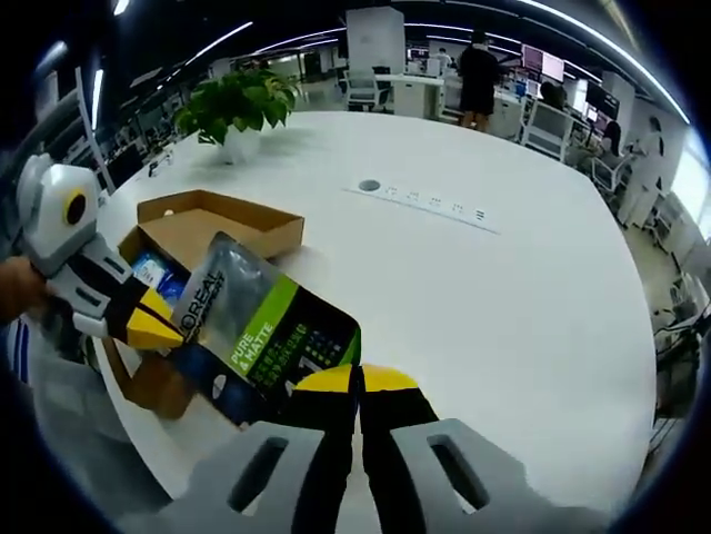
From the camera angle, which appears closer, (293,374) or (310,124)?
(293,374)

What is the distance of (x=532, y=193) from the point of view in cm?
41.3

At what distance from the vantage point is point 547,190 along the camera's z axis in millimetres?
423

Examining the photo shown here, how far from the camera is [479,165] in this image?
0.49 m

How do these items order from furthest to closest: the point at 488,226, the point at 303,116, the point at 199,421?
the point at 303,116 → the point at 488,226 → the point at 199,421

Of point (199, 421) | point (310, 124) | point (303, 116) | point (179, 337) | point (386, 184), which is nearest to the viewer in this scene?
point (179, 337)

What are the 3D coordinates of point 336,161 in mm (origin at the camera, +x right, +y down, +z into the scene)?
(-48, -240, 519)

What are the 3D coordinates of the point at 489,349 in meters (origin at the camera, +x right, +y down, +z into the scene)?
(0.145, 0.095, 0.214)

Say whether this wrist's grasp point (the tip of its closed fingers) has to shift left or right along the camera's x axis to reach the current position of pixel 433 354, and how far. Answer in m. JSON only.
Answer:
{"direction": "right", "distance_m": 0.069}

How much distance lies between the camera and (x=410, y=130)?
66.3cm

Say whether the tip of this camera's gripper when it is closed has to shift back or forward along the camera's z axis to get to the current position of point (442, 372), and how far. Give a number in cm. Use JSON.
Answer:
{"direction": "forward", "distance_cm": 7.9}

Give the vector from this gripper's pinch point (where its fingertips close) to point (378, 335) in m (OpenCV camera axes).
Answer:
(0.012, 0.021, 0.113)

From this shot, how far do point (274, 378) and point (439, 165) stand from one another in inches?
20.74

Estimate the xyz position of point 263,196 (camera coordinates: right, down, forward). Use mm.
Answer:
(-190, -137, 443)

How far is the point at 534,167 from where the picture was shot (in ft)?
1.67

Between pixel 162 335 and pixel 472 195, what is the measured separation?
19.53 inches

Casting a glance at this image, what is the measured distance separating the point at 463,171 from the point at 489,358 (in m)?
0.42

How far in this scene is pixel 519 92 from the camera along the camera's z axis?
9.169ft

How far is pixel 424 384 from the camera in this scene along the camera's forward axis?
20.1 cm

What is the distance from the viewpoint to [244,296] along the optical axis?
148 millimetres

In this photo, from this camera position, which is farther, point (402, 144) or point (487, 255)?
point (402, 144)

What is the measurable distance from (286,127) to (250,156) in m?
0.30

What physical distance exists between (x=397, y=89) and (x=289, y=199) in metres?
2.84

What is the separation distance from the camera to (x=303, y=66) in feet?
13.54

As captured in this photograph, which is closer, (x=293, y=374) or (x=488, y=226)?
(x=293, y=374)

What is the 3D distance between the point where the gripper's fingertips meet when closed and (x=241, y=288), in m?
0.10

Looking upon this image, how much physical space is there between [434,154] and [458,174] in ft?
0.37
